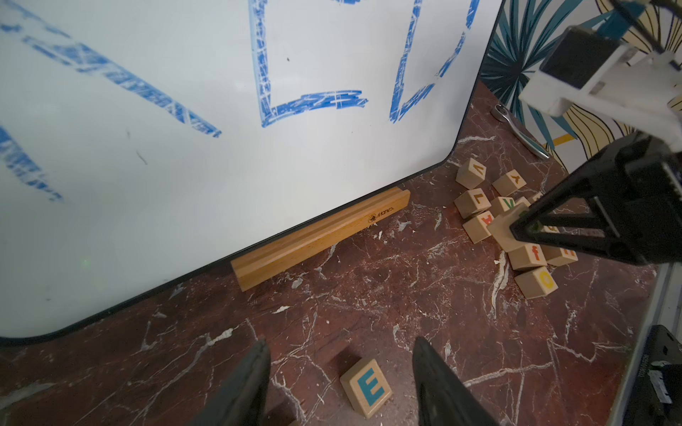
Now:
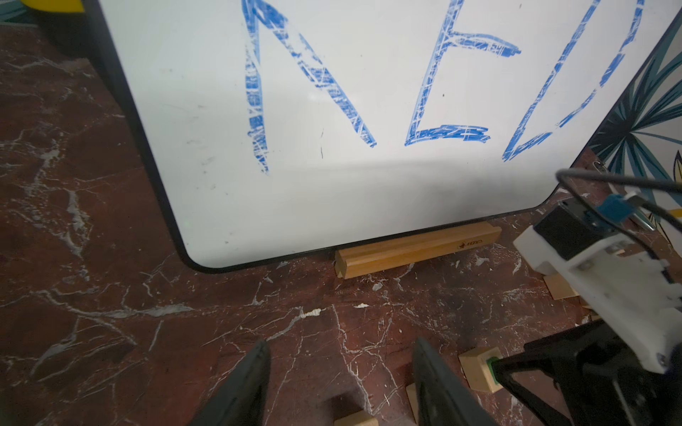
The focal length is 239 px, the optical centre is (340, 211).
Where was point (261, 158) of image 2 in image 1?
[38, 183]
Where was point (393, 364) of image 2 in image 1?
[324, 358]
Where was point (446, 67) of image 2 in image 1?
[275, 23]
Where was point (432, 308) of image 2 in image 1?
[359, 287]
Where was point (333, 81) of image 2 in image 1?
[105, 60]
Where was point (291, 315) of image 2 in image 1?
[195, 346]
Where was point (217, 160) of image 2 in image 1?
out of view
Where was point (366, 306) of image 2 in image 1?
[286, 308]
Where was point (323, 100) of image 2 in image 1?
[104, 89]
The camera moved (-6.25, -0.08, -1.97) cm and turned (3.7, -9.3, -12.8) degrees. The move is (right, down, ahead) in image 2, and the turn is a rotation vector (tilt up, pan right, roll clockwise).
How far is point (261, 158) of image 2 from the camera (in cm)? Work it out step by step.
In image 1: (38, 183)
Lens distortion: small
Without the rotation = (38, 183) rotated by (-3.7, 9.3, 12.8) degrees = (134, 150)
Parallax in x = 134 - 261 = -127 px
Pixels from centre = 134 - 340 = -206 px
Depth = (focal length · move right - pixels from centre · move ahead) / parallax = (239 · (-6.25) - (-206) · (-1.97)) / (-127) = (-1493.75 - 405.82) / (-127) = -1899.57 / (-127) = 15.0 cm
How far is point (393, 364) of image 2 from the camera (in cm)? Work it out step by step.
In image 1: (324, 358)
Lens distortion: small, but non-square pixels can throw off triangulation
Depth by eye ≈ 23.7 cm
